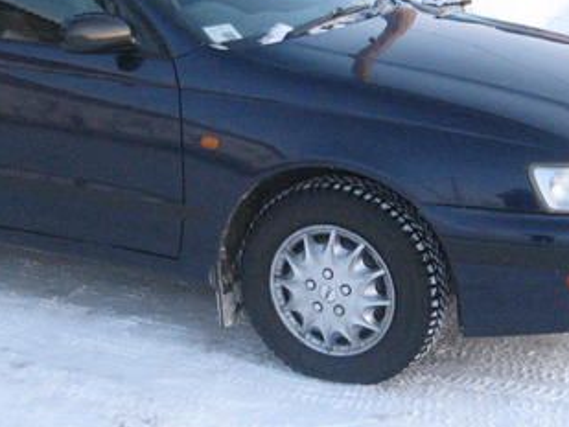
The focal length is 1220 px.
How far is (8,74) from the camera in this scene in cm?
444

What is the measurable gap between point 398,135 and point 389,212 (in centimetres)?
25

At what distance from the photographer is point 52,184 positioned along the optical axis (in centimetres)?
443

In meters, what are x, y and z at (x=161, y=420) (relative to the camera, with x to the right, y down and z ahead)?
(-0.39, 0.66, 3.87)

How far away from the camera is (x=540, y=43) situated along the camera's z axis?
15.8 ft

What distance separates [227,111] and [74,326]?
1111 mm

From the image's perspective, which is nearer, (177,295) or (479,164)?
(479,164)

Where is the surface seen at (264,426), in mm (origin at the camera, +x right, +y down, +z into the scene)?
(-65, 665, 3841)

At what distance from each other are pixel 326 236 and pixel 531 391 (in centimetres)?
85

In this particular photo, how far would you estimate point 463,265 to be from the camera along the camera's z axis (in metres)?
3.86

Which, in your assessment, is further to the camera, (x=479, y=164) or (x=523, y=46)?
(x=523, y=46)

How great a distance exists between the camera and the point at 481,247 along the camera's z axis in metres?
3.83

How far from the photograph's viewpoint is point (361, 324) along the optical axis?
13.3 ft

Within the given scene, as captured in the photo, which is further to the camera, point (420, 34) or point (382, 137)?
point (420, 34)

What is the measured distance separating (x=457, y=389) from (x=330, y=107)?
1.03 metres

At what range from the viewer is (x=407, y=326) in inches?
156

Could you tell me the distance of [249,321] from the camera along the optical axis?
4.53 meters

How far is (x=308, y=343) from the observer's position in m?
4.13

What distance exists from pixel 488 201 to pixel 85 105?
147 centimetres

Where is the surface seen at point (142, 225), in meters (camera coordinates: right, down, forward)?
(-0.50, 0.04, 4.30)

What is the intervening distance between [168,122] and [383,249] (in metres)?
0.87
